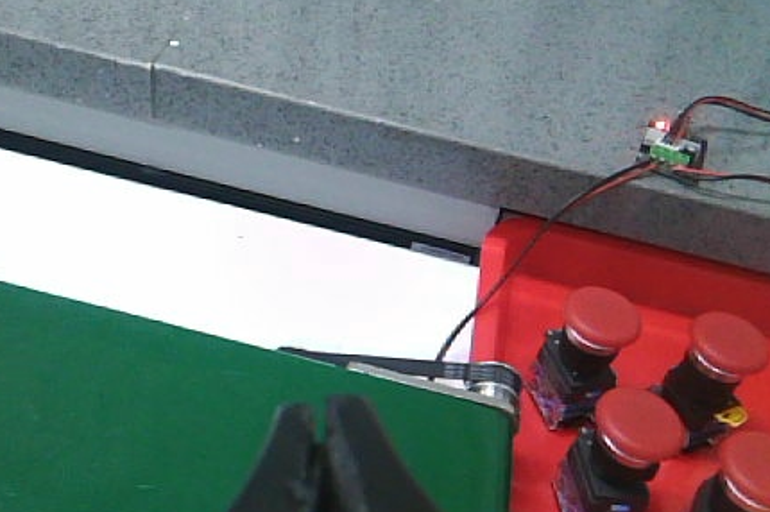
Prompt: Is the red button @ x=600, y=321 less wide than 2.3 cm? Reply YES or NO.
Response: NO

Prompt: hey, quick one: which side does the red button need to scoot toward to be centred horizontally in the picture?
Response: left

